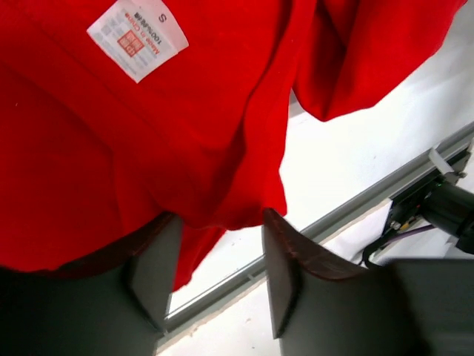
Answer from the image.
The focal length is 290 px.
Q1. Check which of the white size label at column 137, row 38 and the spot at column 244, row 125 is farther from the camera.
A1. The spot at column 244, row 125 lies farther out.

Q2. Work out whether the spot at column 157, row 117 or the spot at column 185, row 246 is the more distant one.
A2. Probably the spot at column 185, row 246.

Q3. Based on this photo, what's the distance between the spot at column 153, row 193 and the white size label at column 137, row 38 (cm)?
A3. I get 6.7 cm.

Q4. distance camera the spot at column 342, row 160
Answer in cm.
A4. About 25.8 cm from the camera.

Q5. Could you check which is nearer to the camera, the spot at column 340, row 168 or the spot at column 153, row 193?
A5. The spot at column 153, row 193 is closest.

